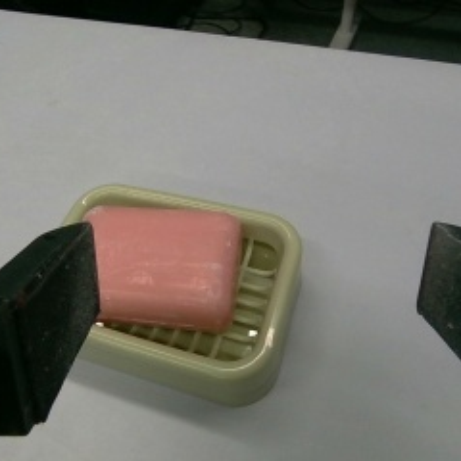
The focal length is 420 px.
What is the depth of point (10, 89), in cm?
35.1
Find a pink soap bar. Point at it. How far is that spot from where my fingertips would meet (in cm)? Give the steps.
Where the fingertips would meet: at (257, 254), depth: about 11.2 cm
Pink soap bar: at (169, 250), depth: about 18.2 cm
Forward = object depth - fingertip depth = 18.2 - 11.2 = 7.0 cm
Right of the fingertips: about -3.2 cm
Down from the fingertips: about 0.2 cm
Total distance = sqrt(forward^2 + right^2 + down^2) = sqrt(7.0^2 + (-3.2)^2 + 0.2^2) = 7.7 cm
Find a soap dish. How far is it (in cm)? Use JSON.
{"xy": [219, 367], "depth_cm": 16.4}
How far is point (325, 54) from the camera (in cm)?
33.9
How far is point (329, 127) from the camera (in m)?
0.287
